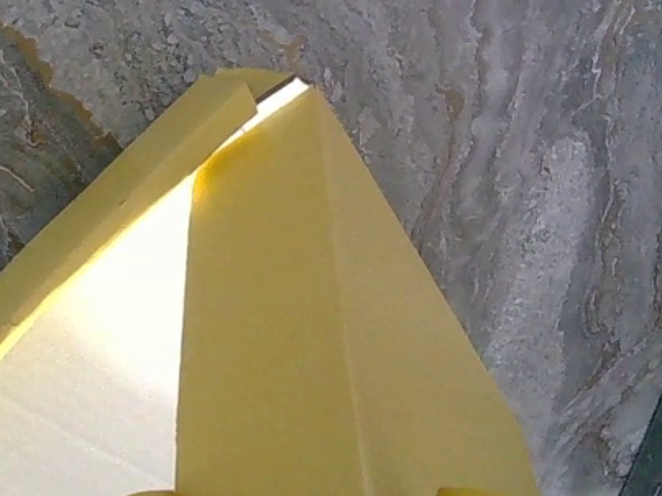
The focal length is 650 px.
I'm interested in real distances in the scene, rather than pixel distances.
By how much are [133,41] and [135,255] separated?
0.181 feet

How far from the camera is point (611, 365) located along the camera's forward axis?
1.167ft

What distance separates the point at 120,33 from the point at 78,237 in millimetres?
48

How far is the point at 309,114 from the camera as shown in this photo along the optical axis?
0.13m

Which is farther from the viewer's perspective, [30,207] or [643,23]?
[643,23]

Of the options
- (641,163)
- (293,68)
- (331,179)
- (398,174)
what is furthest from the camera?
(641,163)

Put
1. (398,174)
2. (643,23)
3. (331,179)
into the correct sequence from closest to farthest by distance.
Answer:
1. (331,179)
2. (398,174)
3. (643,23)

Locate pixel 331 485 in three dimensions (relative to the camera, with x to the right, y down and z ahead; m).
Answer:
(0.000, 0.031, 0.084)

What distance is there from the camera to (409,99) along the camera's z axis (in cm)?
19.8

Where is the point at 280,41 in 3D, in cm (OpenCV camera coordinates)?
(-1.3, -5.2, 16.6)

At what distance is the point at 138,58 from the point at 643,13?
0.19 meters

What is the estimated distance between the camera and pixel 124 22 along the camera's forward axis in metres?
0.14

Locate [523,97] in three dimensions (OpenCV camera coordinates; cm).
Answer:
(6.5, -5.1, 22.6)

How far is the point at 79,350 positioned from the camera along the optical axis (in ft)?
0.56

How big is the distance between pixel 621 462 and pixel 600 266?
19.6 centimetres

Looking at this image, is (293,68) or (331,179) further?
(293,68)

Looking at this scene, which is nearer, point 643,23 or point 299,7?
point 299,7

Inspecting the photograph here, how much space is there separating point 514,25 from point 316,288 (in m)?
0.14

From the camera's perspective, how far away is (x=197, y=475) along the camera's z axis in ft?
0.31

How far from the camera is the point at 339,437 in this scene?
3.45 inches

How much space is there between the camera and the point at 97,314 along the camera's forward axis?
6.70 inches

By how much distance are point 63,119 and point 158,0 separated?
0.03 m

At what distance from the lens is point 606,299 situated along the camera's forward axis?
32.2 centimetres
